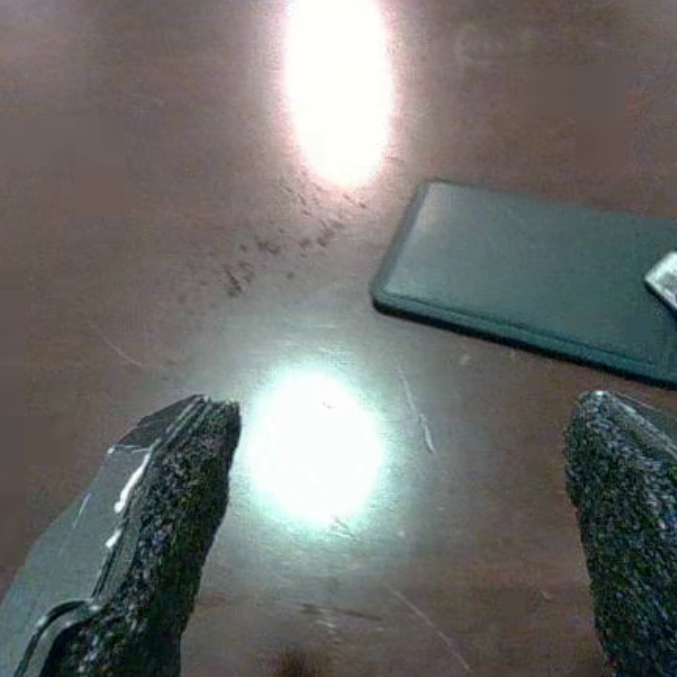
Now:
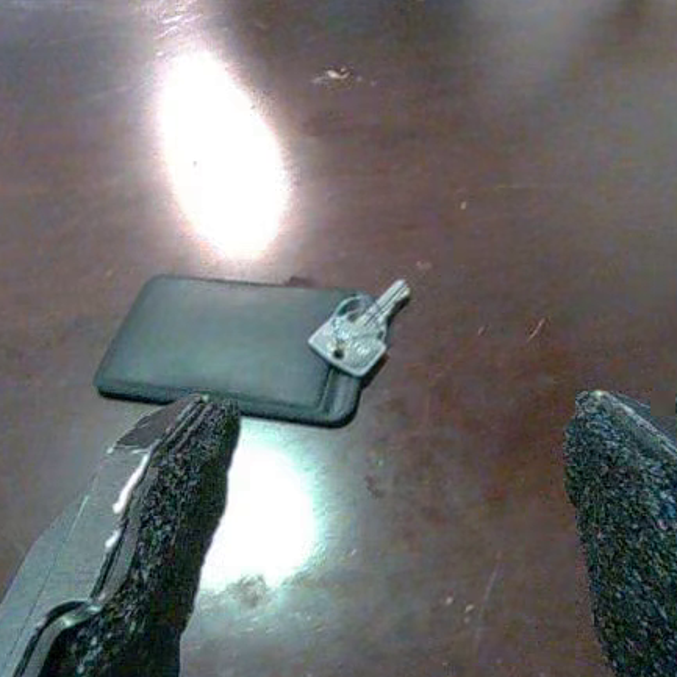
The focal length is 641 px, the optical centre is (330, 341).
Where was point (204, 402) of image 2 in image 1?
on the gripper
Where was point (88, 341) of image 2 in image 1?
[353, 245]
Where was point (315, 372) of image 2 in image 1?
[654, 319]
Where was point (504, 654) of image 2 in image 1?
out of view
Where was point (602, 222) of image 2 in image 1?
out of view
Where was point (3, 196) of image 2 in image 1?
[237, 72]
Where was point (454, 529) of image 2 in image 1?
out of view
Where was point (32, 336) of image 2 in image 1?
[286, 231]
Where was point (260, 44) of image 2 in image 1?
out of view
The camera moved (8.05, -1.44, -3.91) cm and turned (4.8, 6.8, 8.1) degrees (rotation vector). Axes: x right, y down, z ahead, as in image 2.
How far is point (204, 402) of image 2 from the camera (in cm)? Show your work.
In image 1: it moves with the camera, so can't triangulate
Depth: about 10.4 cm
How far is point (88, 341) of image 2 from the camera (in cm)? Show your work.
In image 1: (353, 245)
Lens distortion: small
Without the rotation = (353, 245) rotated by (-4.8, -6.8, -8.1) degrees = (267, 302)
Disparity in x = 267 - 88 = 179 px
Pixels from centre = 267 - 330 = -63 px
Depth = (focal length * move right - pixels from centre * move ahead) / disparity = (641 * 8.05 - (-63) * (-3.91)) / 179 = (5160.05 - 246.33) / 179 = 4913.72 / 179 = 27.5 cm
